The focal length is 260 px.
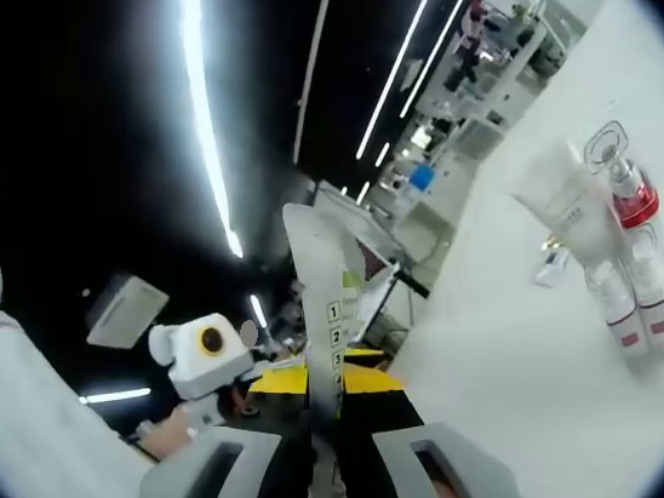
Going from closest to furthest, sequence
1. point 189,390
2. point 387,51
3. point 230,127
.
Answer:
point 189,390
point 230,127
point 387,51

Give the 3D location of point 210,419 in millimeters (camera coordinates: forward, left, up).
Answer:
(177, 111, -156)

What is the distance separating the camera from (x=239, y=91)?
7.085ft

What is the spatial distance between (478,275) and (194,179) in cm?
268.5

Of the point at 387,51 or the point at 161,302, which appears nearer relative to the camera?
the point at 161,302

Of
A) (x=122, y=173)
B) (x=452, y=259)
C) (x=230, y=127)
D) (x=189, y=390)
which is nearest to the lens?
(x=189, y=390)

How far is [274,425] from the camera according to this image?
0.063 meters

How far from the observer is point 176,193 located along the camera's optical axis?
7.432 ft

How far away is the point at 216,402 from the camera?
0.585ft

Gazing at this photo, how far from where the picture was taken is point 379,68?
3.486 meters

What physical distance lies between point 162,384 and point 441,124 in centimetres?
712.6

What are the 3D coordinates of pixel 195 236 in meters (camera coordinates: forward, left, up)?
(2.883, 1.695, 0.157)

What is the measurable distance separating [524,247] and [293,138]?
11.892 feet

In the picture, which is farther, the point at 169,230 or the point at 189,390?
the point at 169,230

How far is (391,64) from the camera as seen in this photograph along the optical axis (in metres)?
3.523

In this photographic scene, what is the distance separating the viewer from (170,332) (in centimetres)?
19.1

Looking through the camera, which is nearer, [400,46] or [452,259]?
[452,259]

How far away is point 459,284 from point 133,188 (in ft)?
8.220

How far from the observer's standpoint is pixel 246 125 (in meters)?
2.569

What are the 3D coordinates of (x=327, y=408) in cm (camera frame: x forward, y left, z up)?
(8.0, 0.1, -5.8)

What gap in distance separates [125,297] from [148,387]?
2.783 meters

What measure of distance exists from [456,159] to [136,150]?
116.26 inches

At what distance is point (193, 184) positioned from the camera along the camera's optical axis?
7.834 ft
